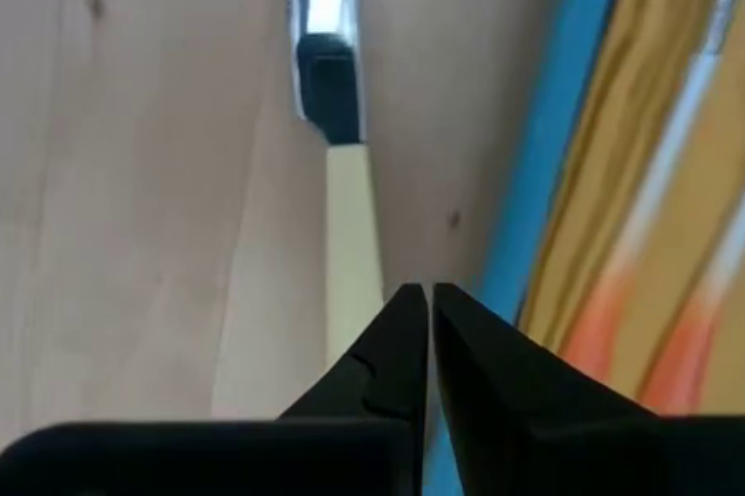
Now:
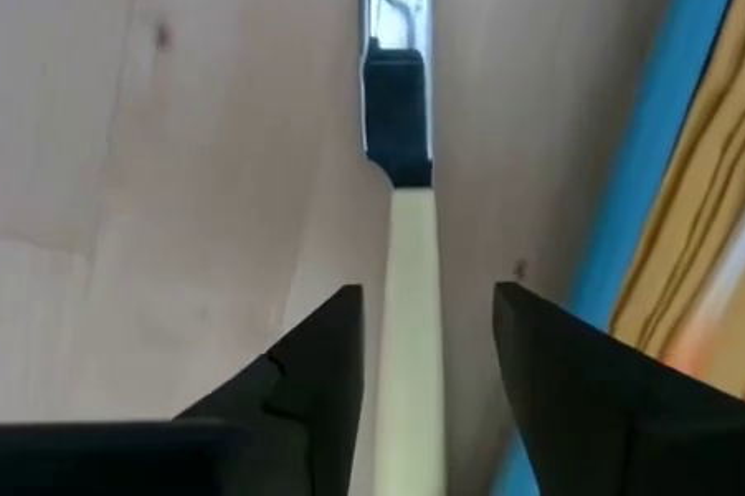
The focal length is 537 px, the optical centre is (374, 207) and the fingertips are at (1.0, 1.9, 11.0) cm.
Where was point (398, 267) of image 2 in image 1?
[337, 220]
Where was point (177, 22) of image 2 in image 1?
out of view
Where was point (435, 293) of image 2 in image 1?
[371, 242]
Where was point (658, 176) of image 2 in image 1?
[570, 118]
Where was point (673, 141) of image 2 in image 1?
[581, 89]
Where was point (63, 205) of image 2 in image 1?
[8, 178]
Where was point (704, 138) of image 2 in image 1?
[613, 84]
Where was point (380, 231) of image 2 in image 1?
[318, 187]
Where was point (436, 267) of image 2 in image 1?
[371, 217]
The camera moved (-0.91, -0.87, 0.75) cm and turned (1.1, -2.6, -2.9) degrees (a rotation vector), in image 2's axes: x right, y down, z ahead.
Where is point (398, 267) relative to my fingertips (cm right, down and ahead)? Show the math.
In image 1: (337, 220)
Lens distortion: small
Corrected for the turn = (337, 220) rotated by (-1.1, 2.6, 2.9) degrees = (361, 229)
Shift in y = 229 - 267 = -38 px
Pixels from centre = 229 - 207 = 22 px
Depth = (focal length * move down - pixels from centre * move ahead) / shift = (537 * (-0.87) - 22 * 0.75) / (-38) = (-467.19 - 16.5) / (-38) = -483.69 / (-38) = 12.7 cm
Right of the camera = (x - centre x) * depth / focal length = (398 - 374) * 12.7 / 537 = 0.6 cm
Down from the camera = (y - centre y) * depth / focal length = (267 - 207) * 12.7 / 537 = 1.4 cm
From the fingertips = (right, down, depth) - fingertips = (0.6, 1.4, 12.7) - (1.0, 1.9, 11.0) = (-0.4, -0.5, 1.7) cm
Is that point where the fingertips would close? no
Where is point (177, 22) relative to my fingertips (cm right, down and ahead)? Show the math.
In image 1: out of view, so can't triangulate
Depth ≈ 11.7 cm
Right of the camera = (x - centre x) * depth / focal length = (177 - 374) * 11.7 / 537 = -4.3 cm
Down from the camera = (y - centre y) * depth / focal length = (22 - 207) * 11.7 / 537 = -4.0 cm
From the fingertips = (right, down, depth) - fingertips = (-4.3, -4.0, 11.7) - (1.0, 1.9, 11.0) = (-5.3, -5.9, 0.7) cm
Is that point where the fingertips would close? no
